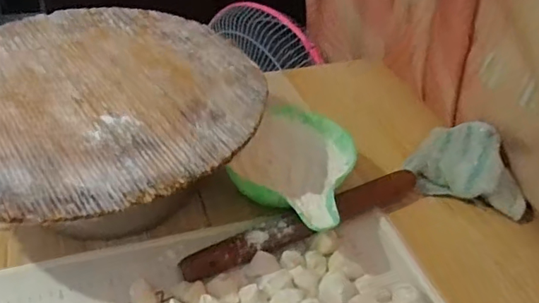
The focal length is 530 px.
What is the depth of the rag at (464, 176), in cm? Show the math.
Edge pixels: (402, 166), (527, 202)
Actual size ≈ 14.8 cm
Apparent size = sqrt((527 - 402)^2 + (202 - 166)^2) = 130 px
Depth = focal length * actual size / apparent size = 530 * 14.8 / 130 = 60.3 cm
